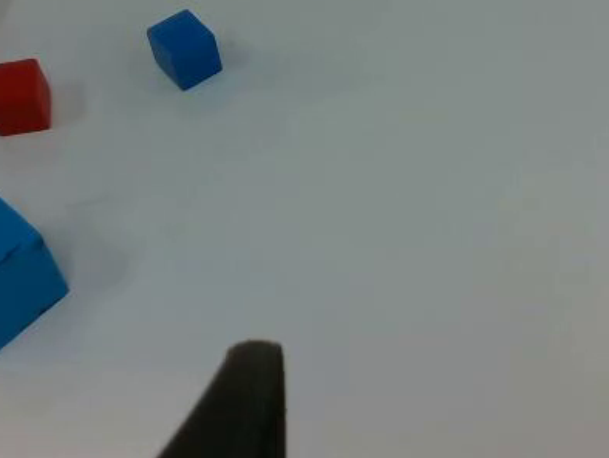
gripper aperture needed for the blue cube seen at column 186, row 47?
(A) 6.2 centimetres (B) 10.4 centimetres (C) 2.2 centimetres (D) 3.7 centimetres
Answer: D
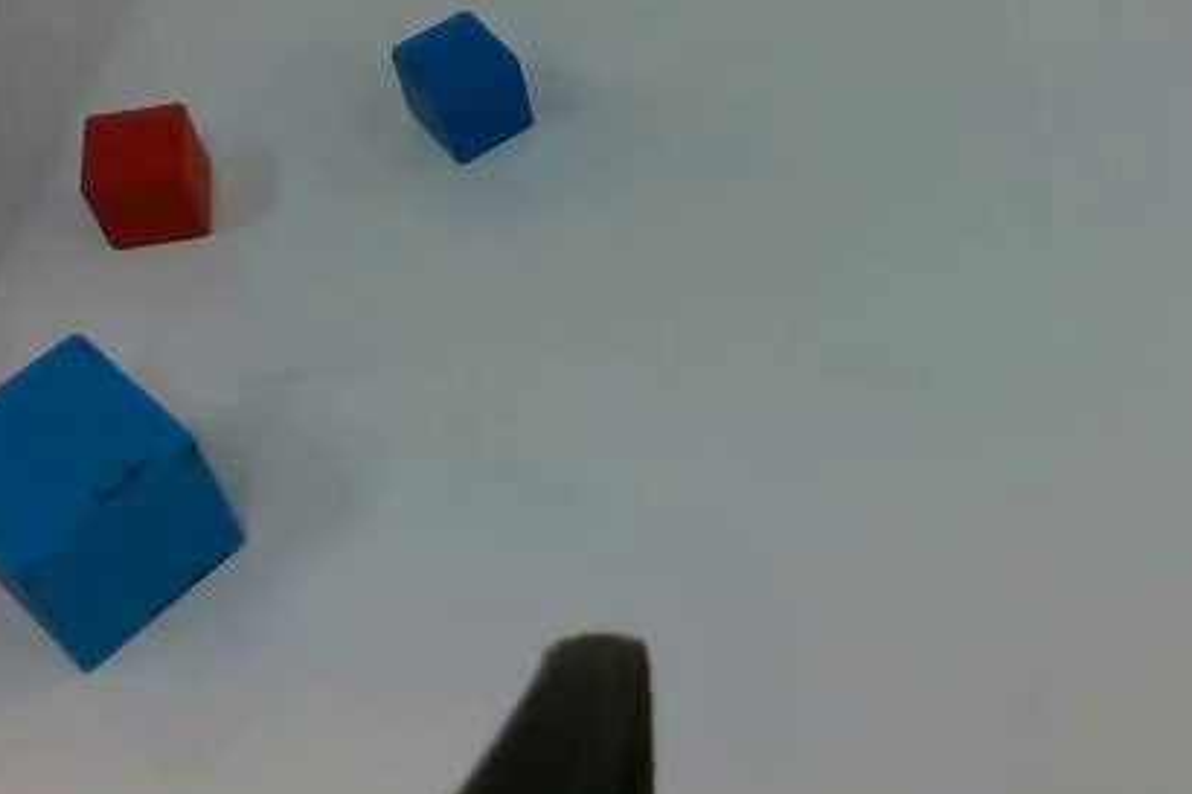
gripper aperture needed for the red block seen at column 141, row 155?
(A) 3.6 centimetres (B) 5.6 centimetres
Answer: A
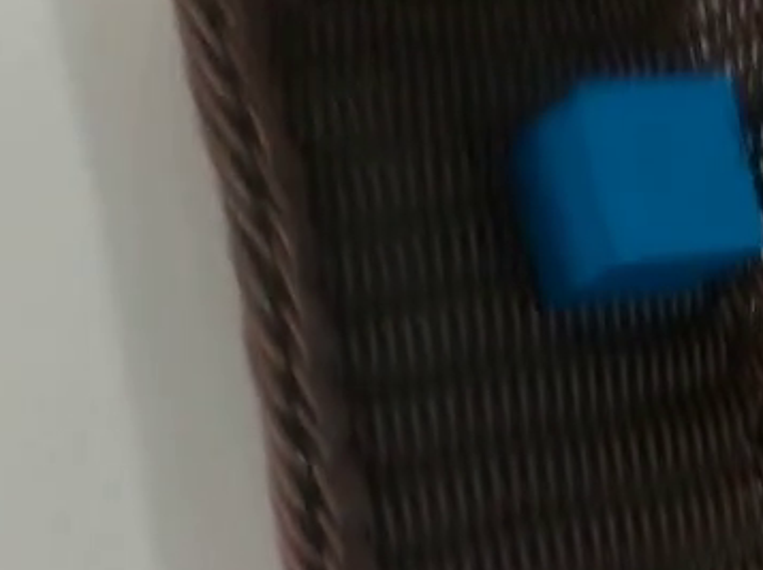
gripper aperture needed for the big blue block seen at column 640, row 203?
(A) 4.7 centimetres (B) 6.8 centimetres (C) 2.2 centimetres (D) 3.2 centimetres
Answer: B
